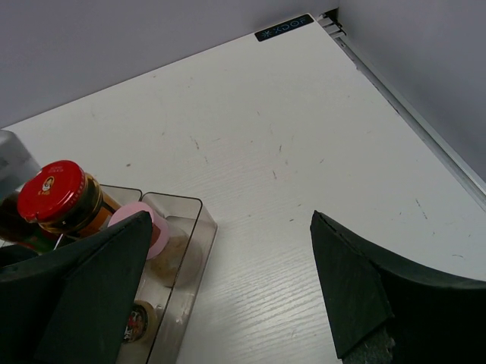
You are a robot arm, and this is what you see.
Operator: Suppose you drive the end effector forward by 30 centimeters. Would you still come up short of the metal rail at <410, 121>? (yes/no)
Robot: No.
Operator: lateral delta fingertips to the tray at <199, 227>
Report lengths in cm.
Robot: Left: 4.1 centimeters.
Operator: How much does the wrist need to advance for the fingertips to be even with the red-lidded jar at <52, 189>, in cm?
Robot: 8.5 centimeters.
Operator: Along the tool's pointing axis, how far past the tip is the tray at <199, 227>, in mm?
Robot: 85 millimeters.
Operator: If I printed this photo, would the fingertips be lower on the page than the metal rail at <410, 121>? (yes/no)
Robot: Yes.
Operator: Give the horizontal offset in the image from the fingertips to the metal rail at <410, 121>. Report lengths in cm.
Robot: Right: 23.7 centimeters.
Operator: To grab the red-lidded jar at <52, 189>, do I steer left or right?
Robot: Left.
